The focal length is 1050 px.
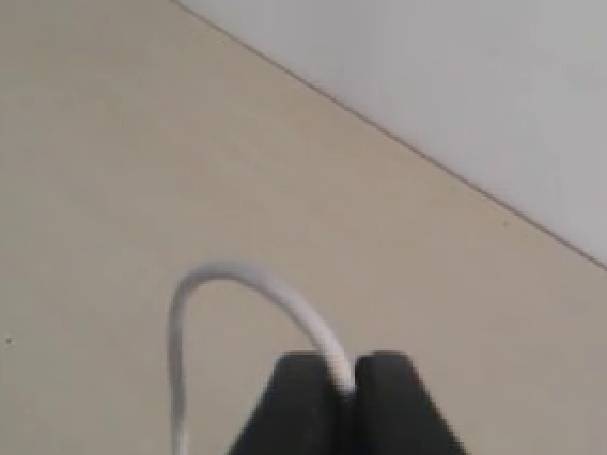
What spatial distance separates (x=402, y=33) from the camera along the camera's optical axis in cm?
76.5

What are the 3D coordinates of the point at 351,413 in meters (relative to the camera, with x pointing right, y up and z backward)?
(0.005, -0.018, -0.104)

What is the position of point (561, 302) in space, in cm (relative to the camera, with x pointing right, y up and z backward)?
(17.8, -5.2, -73.1)

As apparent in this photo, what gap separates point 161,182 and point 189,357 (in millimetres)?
165

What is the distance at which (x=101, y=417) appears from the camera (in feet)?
2.20

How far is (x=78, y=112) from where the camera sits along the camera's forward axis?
0.86 meters

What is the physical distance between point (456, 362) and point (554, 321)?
0.256ft

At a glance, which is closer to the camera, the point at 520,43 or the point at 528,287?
the point at 520,43

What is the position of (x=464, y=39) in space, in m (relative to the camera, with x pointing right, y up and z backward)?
(0.112, 0.131, -0.722)

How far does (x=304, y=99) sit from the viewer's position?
2.876 ft

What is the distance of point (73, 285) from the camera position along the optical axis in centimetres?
74.1

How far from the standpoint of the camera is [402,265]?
2.471 ft

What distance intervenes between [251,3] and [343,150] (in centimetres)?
15.9

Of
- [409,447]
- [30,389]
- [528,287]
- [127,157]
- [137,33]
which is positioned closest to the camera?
[409,447]

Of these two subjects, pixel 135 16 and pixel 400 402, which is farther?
pixel 135 16

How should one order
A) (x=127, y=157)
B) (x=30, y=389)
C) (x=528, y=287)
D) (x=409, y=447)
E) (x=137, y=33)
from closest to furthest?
(x=409, y=447)
(x=30, y=389)
(x=528, y=287)
(x=127, y=157)
(x=137, y=33)

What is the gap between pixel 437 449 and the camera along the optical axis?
0.312 ft

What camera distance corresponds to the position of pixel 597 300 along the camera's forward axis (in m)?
0.73

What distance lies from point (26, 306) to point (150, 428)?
0.13m

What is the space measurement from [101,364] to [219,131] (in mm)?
232

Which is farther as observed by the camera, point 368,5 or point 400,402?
point 368,5

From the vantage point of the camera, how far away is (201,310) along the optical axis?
72.5 centimetres

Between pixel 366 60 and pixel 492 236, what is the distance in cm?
16.9
